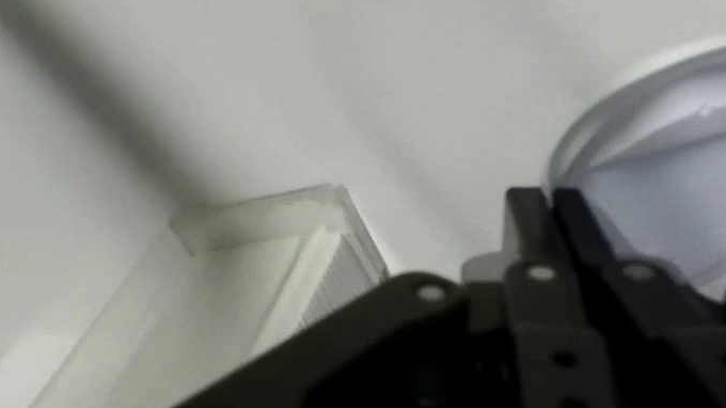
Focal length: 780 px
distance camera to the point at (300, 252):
33cm
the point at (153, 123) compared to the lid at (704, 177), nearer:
the lid at (704, 177)
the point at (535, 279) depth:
13cm
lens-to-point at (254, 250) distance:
35cm
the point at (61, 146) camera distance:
37cm
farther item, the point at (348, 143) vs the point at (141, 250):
the point at (141, 250)
